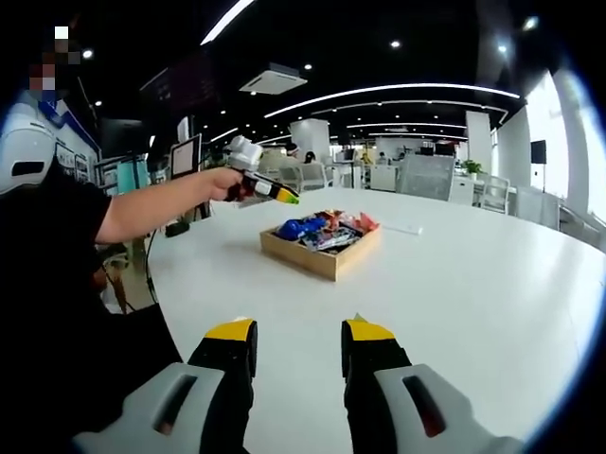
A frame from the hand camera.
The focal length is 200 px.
What is the true 3D distance from the filled wooden tray @ (326, 257) to the spot at (335, 177) (inches)? Answer: 133.9 in
how much behind the spot at (329, 195) is the spot at (335, 177)
Use inches. Answer: 95.8 in
How far is the spot at (303, 306) located from the spot at (329, 195) (inches)? Answer: 34.5 in
In this picture, how far from the camera is the filled wooden tray @ (326, 257) (inches)? Answer: 12.7 in
Estimate the distance between the camera and the spot at (249, 79). Use inches. Answer: 101.9 in
What is the distance between the camera and the spot at (337, 170) (inches)? Answer: 141.1 in
